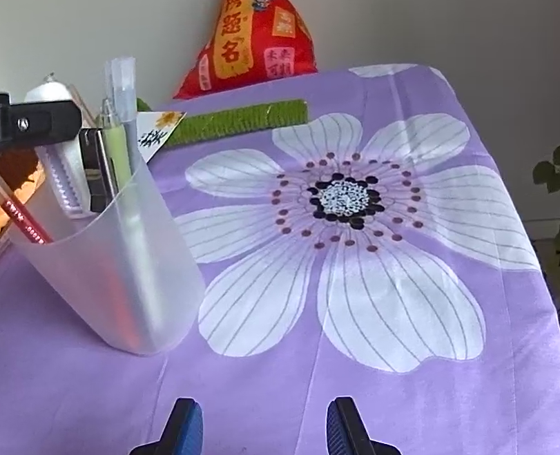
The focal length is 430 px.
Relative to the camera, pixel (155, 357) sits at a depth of 22.0 centimetres.
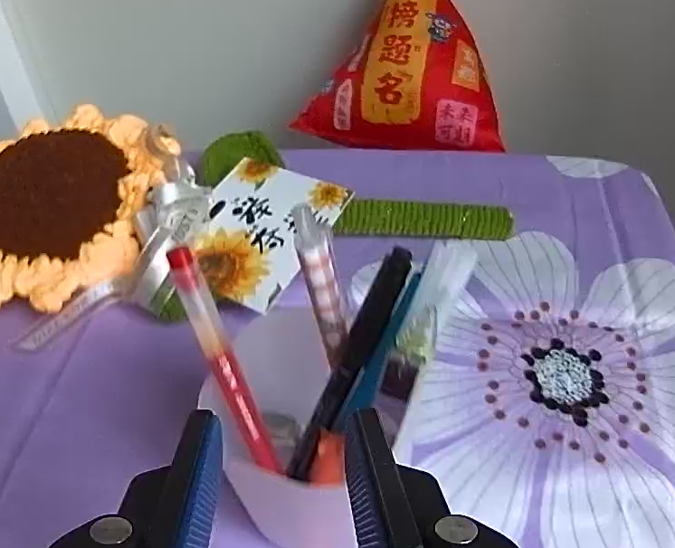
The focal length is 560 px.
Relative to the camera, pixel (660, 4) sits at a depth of 48.9 centimetres.
